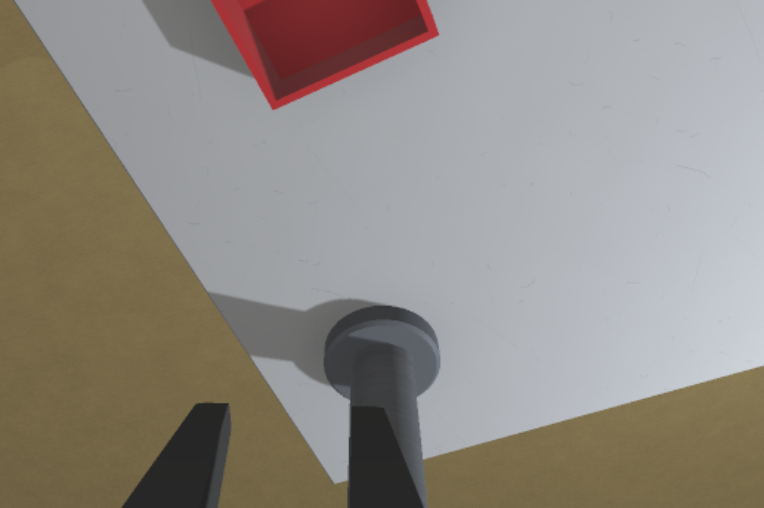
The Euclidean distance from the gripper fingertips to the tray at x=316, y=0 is 32.9 centimeters.
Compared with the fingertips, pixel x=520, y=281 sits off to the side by 12.7 centimeters to the right.
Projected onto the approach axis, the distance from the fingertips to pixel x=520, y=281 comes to 33.8 centimeters.
